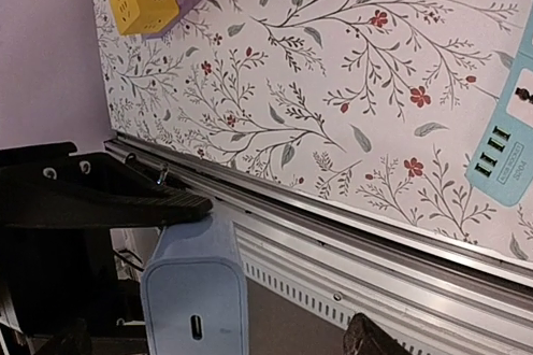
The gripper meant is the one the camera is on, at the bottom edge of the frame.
Relative to the claw's center line in the wrist camera, how far up or down is the yellow cube at [143, 3]?
=> 2.9 in up
What's the distance to the yellow cube at [143, 3] from the camera position?
=> 15.7 in
What distance is the socket at [518, 136] from the robot's fingertips?
=> 9.2 in
left shift needed to align gripper with the yellow cube at [143, 3]? Return a boolean.
=> true
